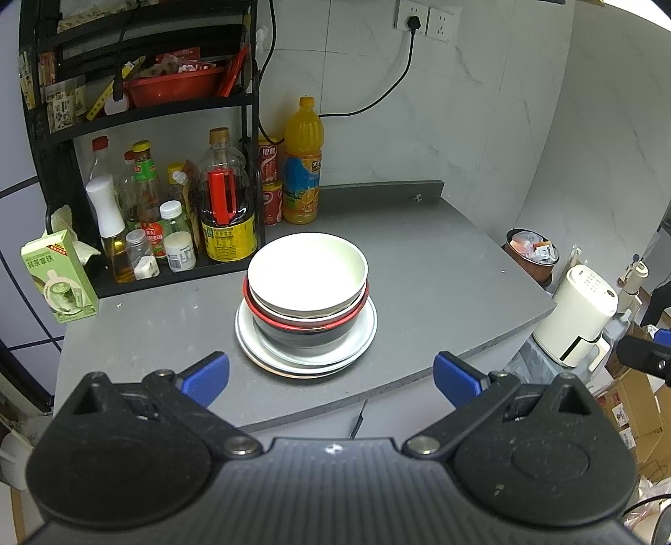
Which one is deeper in the image, the white bowl at 308,275 or the brown pot at 530,251? Reply in plain English.

The brown pot is the farther one.

Does the bench at 440,268 sit beyond the 30 centimetres mark from the camera?

Yes.

Let me know whether the red basket at 176,85 is farther from the camera than 70 centimetres.

No.

So how far away from us is the white kettle at 580,315 in this picture? Roughly is fine. Reply in plain English.

I'd estimate 65 centimetres.

How far away does the orange juice bottle at 302,164 sit from the point where this was shot? Roughly is fine. Reply in plain English.

Maybe 60 centimetres.

What's farther from the viewpoint: the surface at 408,21 or the surface at 239,380? Reply in plain English.

The surface at 408,21 is the more distant one.

